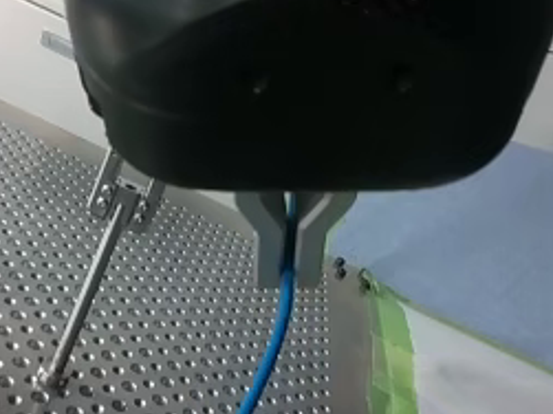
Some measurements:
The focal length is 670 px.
camera-to-point at (x=109, y=289) distance:
473 millimeters
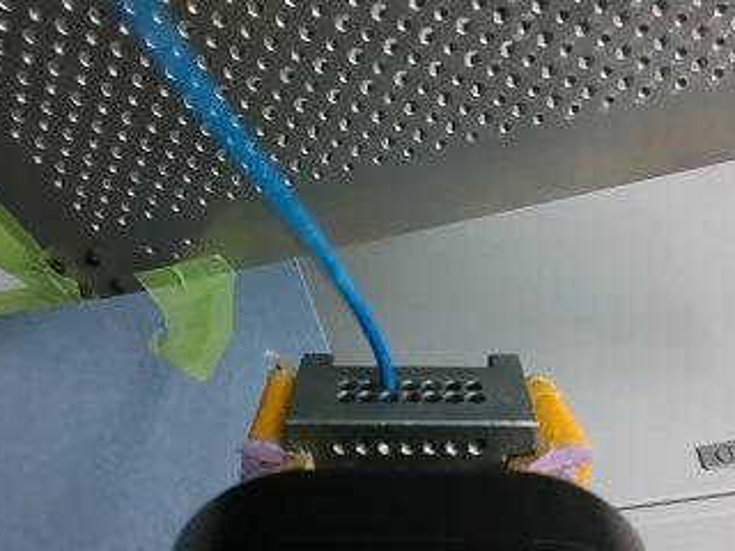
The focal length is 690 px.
camera-to-point at (x=161, y=384) distance:
705 millimeters
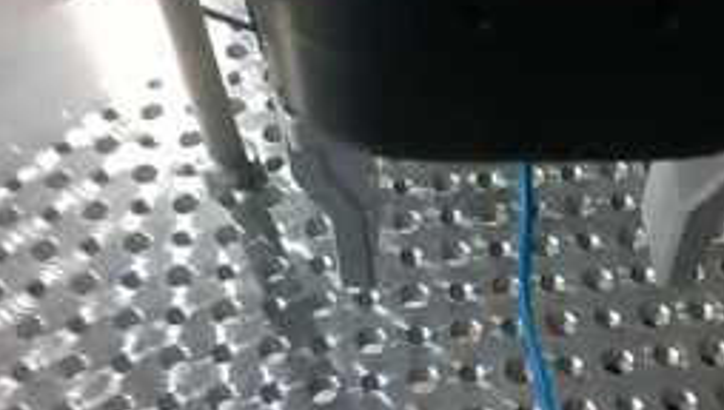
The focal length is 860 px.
camera-to-point at (x=235, y=92) distance:
320 millimeters
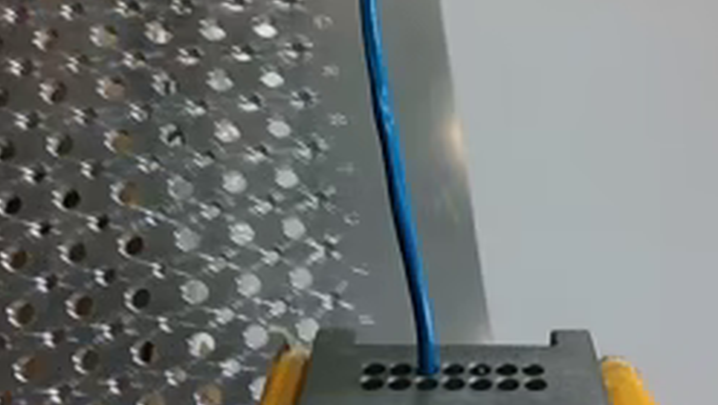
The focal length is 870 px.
camera-to-point at (x=259, y=229) distance:
341 millimeters
